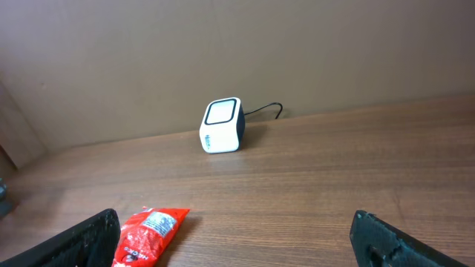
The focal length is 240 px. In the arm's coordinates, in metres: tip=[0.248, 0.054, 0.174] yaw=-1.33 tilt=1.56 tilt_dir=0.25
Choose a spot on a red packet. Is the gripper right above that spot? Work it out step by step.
Red packet: pixel (149, 229)
Spot straight below the gripper: below the image
Error right in the image ≈ -0.161 m
Error up in the image ≈ 0.166 m
Image right, in the arm's axes = (cos(yaw), sin(yaw)) = (cos(-1.33), sin(-1.33)) = (0.238, -0.971)
Image up, in the arm's axes = (-sin(yaw), cos(yaw)) = (0.971, 0.238)
Move = error right × image right + error up × image up = -0.161 × (0.238, -0.971) + 0.166 × (0.971, 0.238) = (0.123, 0.196) m
Goal = tip + move = (0.248, 0.054) + (0.123, 0.196) = (0.371, 0.250) m
Distance to move = √(0.123² + 0.196²) = 0.231 m
Lined up (within 0.02 m)? 0.231 ≥ 0.02, so no
